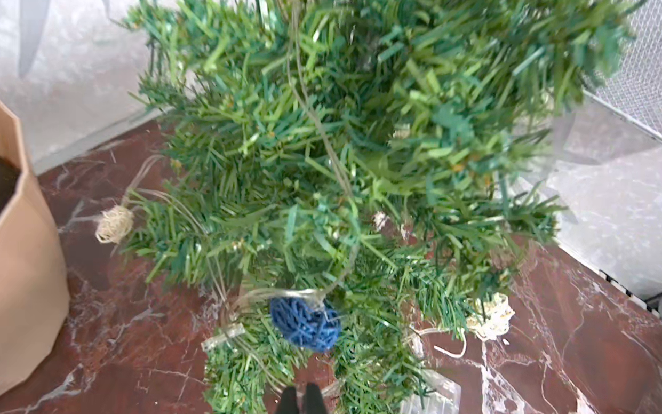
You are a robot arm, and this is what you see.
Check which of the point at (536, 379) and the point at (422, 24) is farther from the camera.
point at (536, 379)

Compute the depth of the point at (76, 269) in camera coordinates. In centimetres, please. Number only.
34.9

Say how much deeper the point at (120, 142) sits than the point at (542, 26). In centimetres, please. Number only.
31.7

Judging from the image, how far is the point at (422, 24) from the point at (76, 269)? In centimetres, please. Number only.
38.5

